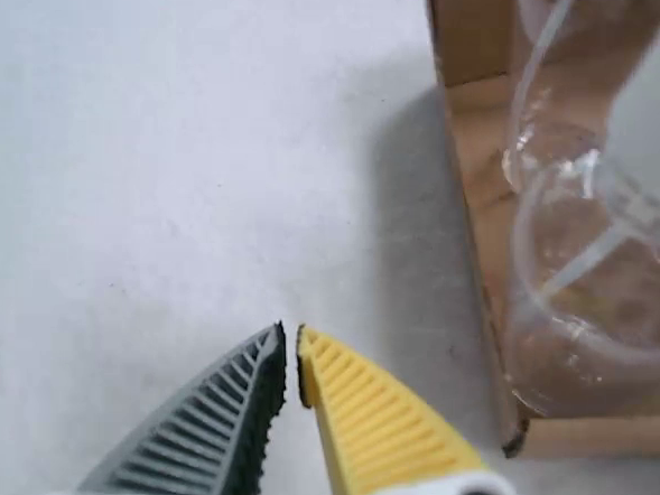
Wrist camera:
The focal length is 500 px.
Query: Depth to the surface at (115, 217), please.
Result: around 230 mm
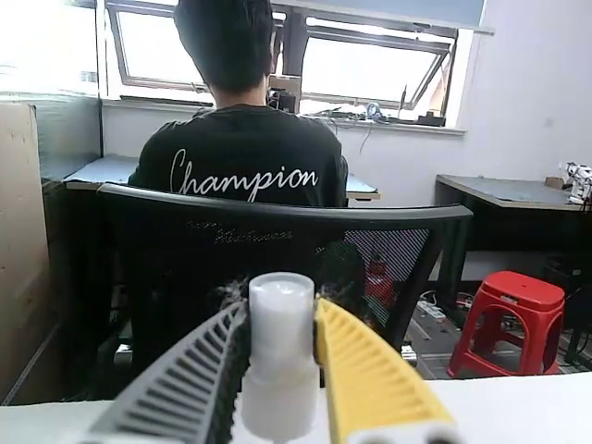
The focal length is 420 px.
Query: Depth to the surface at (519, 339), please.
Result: around 1500 mm
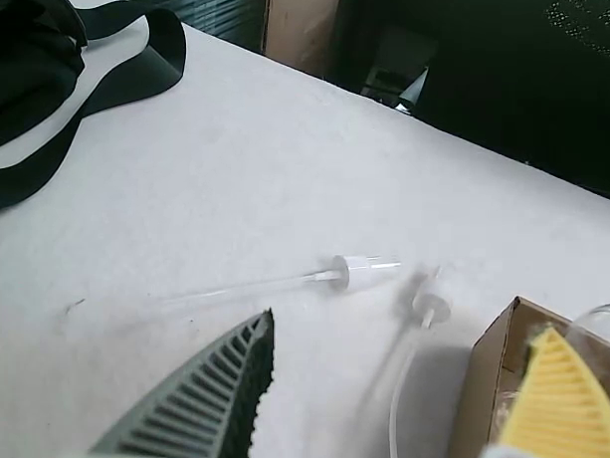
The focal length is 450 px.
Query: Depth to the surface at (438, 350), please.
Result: around 262 mm
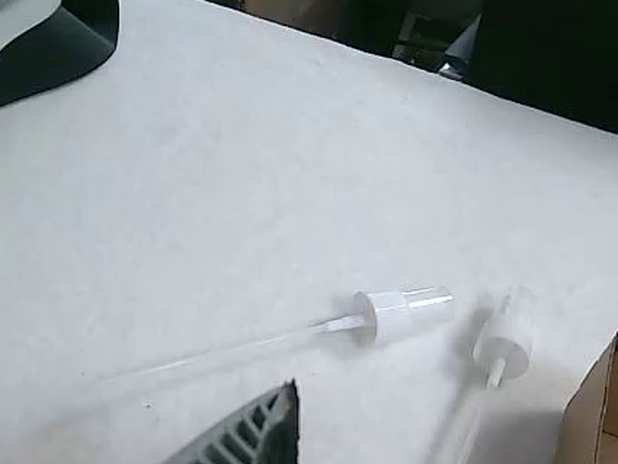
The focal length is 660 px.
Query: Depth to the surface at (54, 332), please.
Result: around 263 mm
